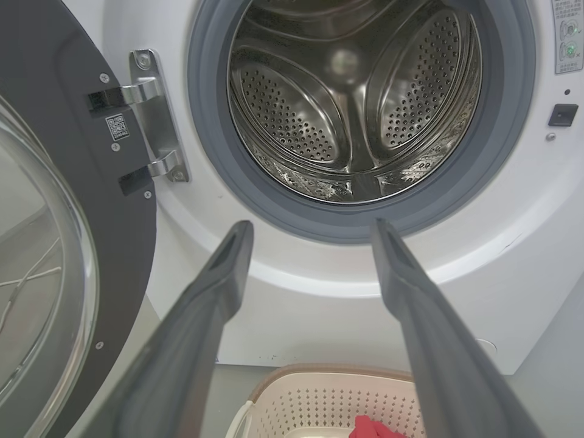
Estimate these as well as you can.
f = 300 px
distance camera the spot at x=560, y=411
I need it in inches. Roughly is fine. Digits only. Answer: 18
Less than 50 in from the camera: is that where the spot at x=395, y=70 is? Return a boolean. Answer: True
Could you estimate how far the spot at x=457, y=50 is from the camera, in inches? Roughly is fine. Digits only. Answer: 23
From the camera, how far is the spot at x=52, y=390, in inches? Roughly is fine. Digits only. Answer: 8
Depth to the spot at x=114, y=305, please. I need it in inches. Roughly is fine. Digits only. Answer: 12
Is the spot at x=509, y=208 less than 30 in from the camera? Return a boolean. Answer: True
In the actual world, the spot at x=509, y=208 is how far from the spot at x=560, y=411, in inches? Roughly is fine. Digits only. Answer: 16
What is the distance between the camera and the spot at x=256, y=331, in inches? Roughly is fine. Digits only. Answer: 20
